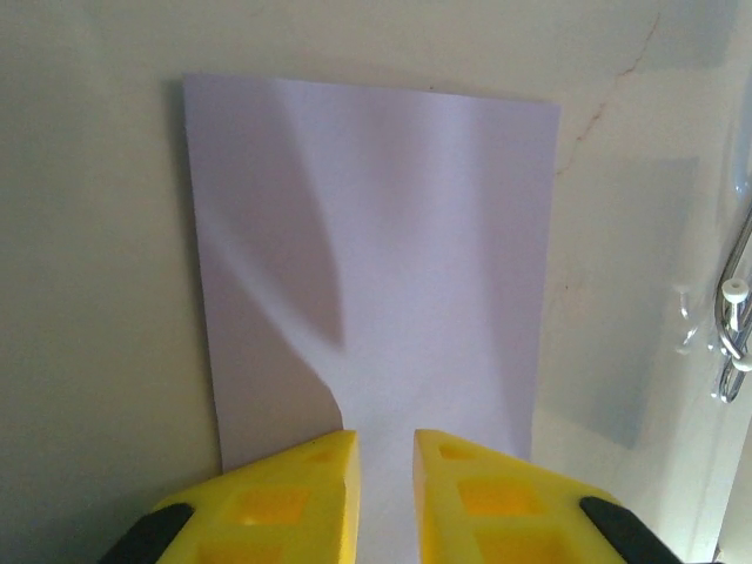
<question>distance from fingertips to the paper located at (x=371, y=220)? Report lengths in m. Just the number.</question>
<answer>0.047</answer>
